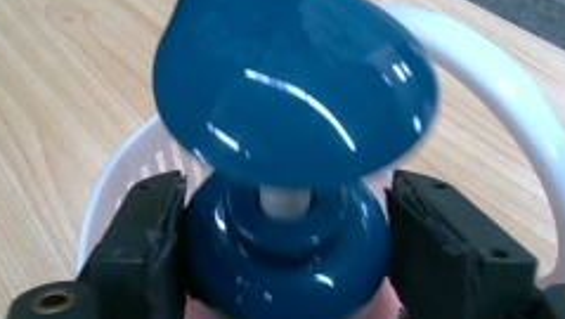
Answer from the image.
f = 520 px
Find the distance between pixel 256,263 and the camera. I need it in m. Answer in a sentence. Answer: The distance between the lens and pixel 256,263 is 0.074 metres.
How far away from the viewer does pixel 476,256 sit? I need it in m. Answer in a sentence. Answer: From the viewpoint of this photo, pixel 476,256 is 0.073 metres away.
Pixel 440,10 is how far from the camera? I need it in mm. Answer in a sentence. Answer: The estimated depth of pixel 440,10 from the camera is 347 millimetres.
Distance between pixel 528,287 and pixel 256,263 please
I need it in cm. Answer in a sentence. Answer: A string stretched from pixel 528,287 to pixel 256,263 would measure 3.7 centimetres.
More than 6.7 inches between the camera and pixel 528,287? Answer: No.
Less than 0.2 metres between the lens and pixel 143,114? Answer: No.
